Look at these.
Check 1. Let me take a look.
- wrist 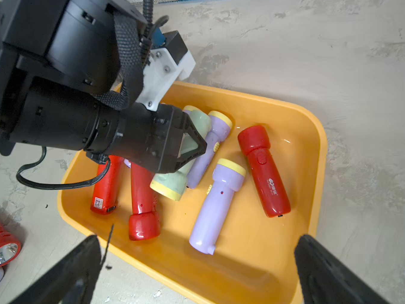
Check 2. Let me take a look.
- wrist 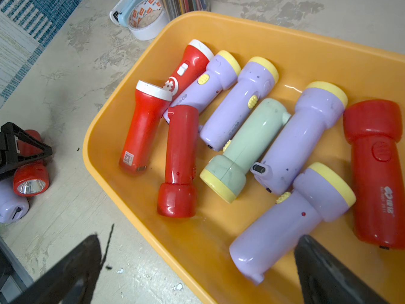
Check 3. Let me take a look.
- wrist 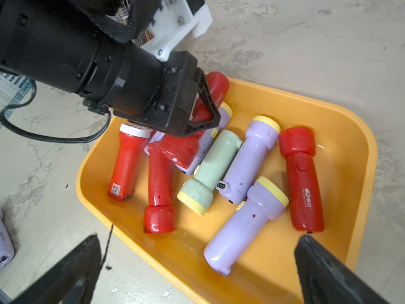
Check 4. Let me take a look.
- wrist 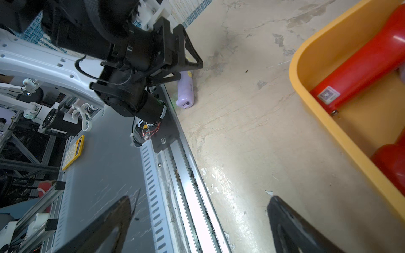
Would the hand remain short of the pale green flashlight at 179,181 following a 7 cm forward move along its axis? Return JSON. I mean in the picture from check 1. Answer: {"estimate": true}
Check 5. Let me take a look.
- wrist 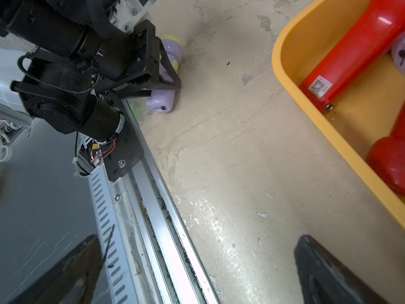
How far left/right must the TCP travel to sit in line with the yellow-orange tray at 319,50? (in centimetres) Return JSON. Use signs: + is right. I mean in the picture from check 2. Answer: {"right_cm": 12.7}
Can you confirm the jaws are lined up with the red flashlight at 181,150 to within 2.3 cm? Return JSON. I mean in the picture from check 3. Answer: {"estimate": false}
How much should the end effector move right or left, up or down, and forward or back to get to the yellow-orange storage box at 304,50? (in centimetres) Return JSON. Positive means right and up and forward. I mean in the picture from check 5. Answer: {"right_cm": 11.0, "up_cm": 6.7, "forward_cm": 16.8}
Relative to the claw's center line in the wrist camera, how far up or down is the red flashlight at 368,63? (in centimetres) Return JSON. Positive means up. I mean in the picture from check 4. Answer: {"up_cm": 7.5}
